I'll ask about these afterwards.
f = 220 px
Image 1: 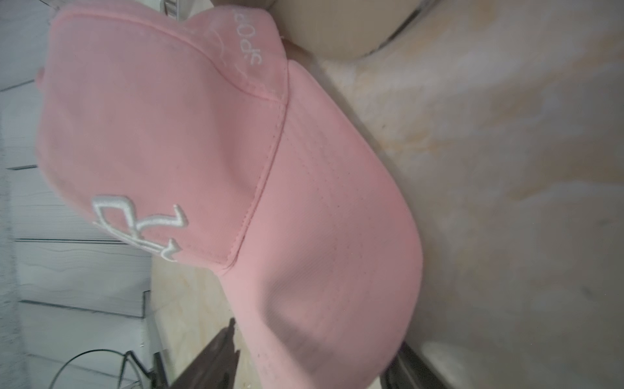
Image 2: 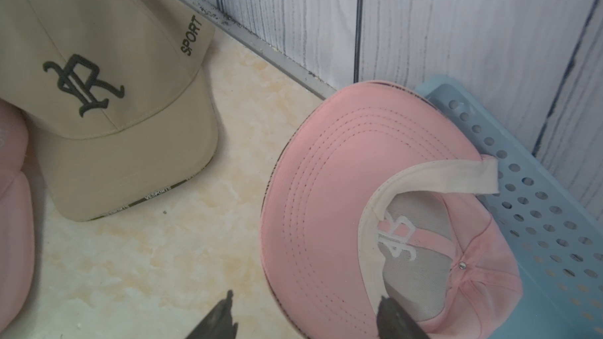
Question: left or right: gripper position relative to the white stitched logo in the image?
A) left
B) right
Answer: A)

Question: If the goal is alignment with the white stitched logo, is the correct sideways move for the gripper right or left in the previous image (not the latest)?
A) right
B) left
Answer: B)

